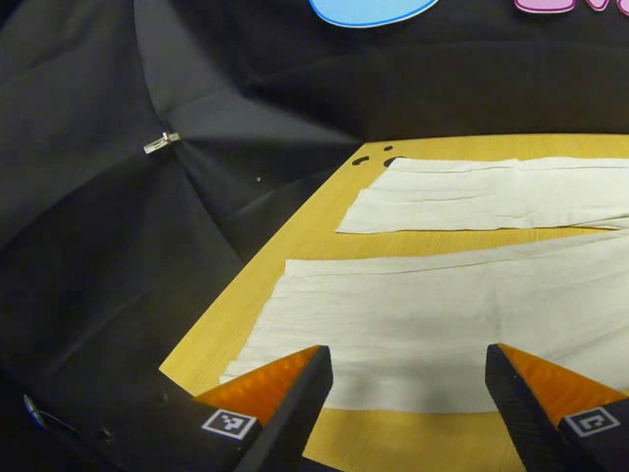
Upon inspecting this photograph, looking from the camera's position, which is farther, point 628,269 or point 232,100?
point 232,100

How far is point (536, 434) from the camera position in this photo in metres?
0.061

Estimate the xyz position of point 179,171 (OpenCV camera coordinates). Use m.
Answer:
(-0.377, -0.183, 0.782)

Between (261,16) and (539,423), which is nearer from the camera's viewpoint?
(539,423)

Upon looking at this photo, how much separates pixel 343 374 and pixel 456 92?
594mm

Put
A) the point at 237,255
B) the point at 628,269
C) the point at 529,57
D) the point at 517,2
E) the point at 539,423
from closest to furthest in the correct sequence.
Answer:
the point at 539,423
the point at 628,269
the point at 517,2
the point at 529,57
the point at 237,255

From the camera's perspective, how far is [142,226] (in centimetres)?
74.9

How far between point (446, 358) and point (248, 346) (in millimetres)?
232

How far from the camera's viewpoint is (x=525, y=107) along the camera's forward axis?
46.0cm

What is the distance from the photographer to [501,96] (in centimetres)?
46.8

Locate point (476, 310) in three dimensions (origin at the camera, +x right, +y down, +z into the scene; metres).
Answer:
(0.158, 0.090, 0.277)

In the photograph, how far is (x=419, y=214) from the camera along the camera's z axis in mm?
451

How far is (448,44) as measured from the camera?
1.405ft

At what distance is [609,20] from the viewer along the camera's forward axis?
0.210 m

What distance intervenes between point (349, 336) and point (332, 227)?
24.9 centimetres

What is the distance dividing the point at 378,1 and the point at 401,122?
32.2cm

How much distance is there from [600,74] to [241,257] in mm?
1016

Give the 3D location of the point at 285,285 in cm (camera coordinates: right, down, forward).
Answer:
(-4.4, 7.8, 43.7)

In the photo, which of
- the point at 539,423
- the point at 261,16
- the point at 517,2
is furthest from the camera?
the point at 261,16

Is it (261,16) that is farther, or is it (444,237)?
(261,16)

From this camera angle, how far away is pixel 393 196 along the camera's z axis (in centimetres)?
52.0

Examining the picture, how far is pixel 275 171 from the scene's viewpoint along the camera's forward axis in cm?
85.1

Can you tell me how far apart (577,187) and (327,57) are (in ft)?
1.874
